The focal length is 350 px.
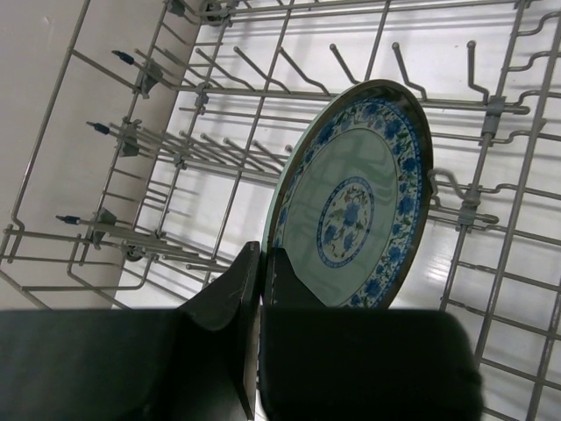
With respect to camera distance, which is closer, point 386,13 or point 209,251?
point 386,13

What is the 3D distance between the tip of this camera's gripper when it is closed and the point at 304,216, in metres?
0.030

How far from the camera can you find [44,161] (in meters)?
0.344

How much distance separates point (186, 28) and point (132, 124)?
0.148m

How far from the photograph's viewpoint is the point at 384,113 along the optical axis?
180mm

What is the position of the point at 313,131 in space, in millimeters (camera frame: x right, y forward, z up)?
(13, 140, 34)

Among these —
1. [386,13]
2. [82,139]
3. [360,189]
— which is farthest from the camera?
[82,139]

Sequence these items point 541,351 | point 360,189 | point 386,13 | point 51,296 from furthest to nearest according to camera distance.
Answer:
point 51,296, point 386,13, point 541,351, point 360,189

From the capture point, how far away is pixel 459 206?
0.890 feet

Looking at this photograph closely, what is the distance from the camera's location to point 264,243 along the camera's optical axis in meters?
0.131

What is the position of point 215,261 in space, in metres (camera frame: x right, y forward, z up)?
(-0.075, 0.394, -0.055)

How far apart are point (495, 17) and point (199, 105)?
30.7 centimetres

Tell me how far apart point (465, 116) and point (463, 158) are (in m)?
0.036

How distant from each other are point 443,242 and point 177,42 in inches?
15.20

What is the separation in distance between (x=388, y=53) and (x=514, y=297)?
0.243 metres

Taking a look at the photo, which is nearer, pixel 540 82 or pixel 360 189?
pixel 360 189

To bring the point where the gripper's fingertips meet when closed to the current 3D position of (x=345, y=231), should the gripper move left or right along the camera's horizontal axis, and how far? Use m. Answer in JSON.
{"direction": "right", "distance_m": 0.043}

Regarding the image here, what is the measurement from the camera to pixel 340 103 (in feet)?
0.491

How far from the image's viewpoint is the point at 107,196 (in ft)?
1.311

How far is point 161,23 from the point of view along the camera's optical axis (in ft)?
1.333

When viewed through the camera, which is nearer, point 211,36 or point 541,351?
point 541,351

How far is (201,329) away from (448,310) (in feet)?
0.887

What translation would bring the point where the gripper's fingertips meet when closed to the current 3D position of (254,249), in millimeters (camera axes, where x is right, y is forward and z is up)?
(-4, -15, 3)

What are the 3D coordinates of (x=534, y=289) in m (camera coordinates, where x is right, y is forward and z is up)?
(0.184, 0.247, -0.055)

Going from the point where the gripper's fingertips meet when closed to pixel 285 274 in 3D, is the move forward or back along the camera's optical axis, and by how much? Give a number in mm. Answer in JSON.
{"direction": "back", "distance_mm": 43}

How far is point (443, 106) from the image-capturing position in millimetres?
277

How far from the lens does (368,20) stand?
35.1cm
